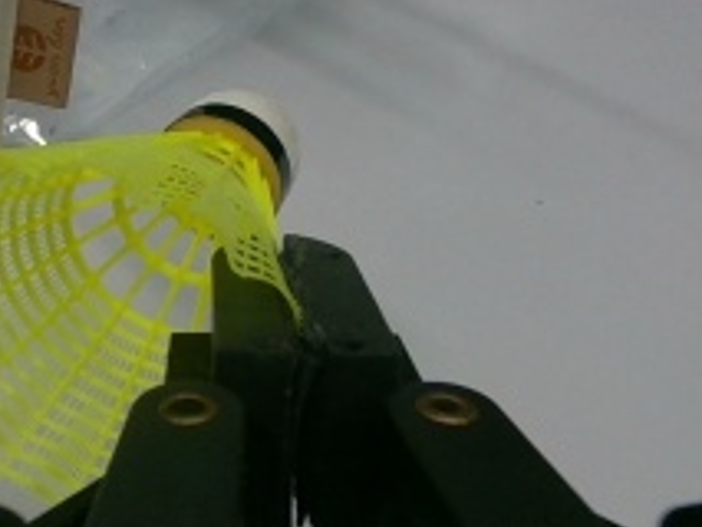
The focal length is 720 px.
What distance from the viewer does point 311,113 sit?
251mm

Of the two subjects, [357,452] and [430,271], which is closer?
[357,452]

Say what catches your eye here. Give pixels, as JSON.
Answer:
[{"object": "cork", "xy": [245, 133]}]

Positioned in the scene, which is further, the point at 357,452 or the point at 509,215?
the point at 509,215

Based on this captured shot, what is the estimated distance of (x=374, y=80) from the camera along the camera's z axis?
0.27 meters

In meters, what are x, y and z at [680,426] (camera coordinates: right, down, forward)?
(0.082, 0.042, 0.202)

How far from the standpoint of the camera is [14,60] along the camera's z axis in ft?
0.62

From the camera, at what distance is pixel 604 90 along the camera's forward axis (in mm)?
291

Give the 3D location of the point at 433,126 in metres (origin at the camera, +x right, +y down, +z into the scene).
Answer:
(0.028, -0.048, 0.259)

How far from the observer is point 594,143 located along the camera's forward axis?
0.884 feet

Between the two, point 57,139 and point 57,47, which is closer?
point 57,47

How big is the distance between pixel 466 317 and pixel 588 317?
0.04 m

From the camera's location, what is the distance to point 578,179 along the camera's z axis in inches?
10.07

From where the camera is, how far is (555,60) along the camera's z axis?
0.30 metres

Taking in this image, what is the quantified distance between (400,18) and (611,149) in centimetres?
9.6

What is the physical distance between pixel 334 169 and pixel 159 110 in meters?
0.06

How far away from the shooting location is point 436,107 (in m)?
0.27

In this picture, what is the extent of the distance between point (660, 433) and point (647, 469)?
1.2 centimetres
